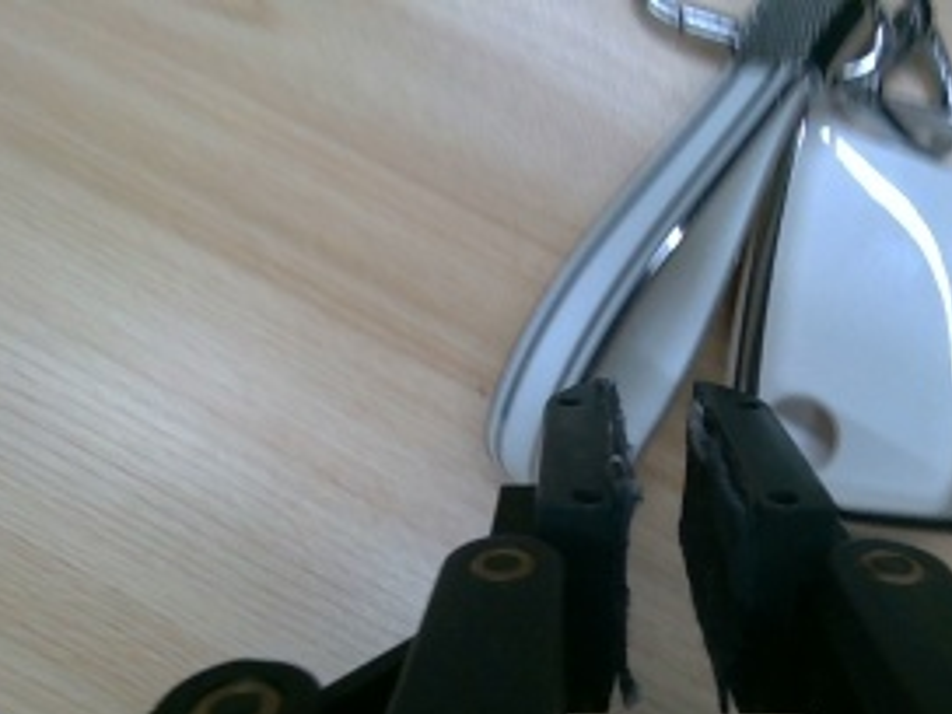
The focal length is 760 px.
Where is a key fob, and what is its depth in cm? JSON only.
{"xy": [873, 309], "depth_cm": 12.9}
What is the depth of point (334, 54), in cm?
13.2
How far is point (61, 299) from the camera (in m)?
0.135
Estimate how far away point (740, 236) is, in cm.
12.9
